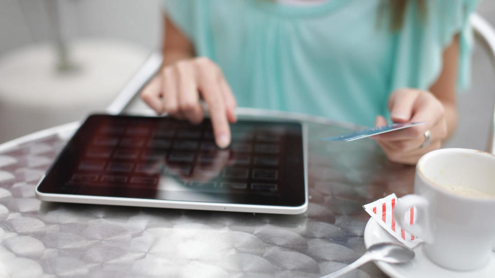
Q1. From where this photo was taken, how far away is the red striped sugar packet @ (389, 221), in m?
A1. ~0.55m

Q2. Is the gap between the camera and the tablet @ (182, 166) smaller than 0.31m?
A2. No

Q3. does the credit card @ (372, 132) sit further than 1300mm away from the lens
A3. No

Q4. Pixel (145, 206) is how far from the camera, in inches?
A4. ~22in

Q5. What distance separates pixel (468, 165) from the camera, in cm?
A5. ~53cm

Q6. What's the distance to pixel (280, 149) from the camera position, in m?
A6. ~0.65m

